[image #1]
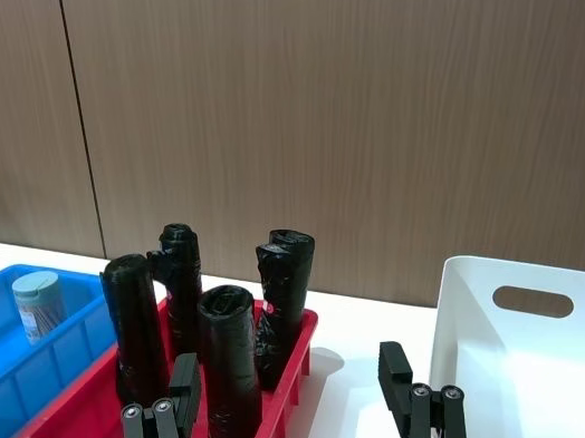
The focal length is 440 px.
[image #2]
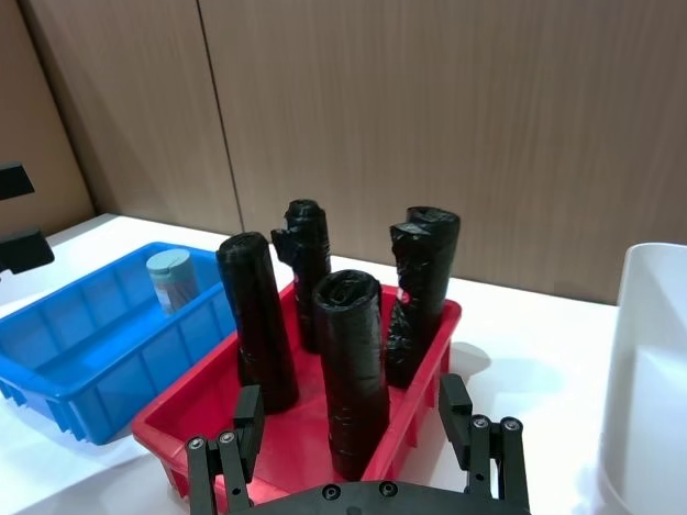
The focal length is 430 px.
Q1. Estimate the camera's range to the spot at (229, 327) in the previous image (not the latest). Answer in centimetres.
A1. 30.4

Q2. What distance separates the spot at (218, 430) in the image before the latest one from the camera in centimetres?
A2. 34.3

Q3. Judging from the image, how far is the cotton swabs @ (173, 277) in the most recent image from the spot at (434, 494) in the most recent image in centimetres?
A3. 43.9

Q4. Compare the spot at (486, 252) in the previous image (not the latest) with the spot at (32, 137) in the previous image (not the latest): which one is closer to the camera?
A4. spot at (486, 252) in the previous image (not the latest)

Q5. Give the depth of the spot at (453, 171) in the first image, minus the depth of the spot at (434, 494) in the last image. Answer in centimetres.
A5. 44.0

